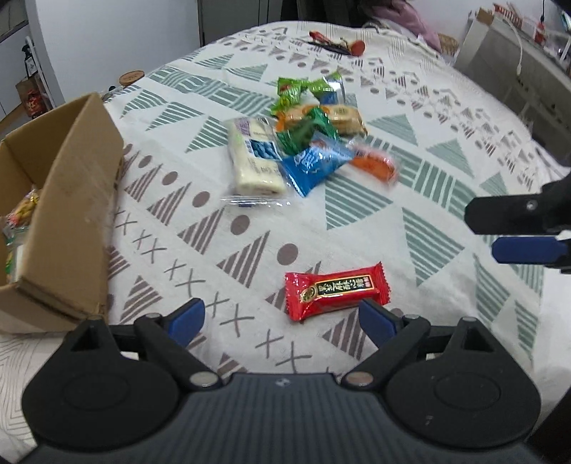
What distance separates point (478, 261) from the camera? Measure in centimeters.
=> 20.4cm
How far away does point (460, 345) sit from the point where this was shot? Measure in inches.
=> 2.6in
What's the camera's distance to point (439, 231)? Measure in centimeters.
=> 21.8cm
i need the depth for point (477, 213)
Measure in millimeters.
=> 100mm
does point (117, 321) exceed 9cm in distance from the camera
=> yes
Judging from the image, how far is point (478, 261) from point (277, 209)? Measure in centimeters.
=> 19.9cm
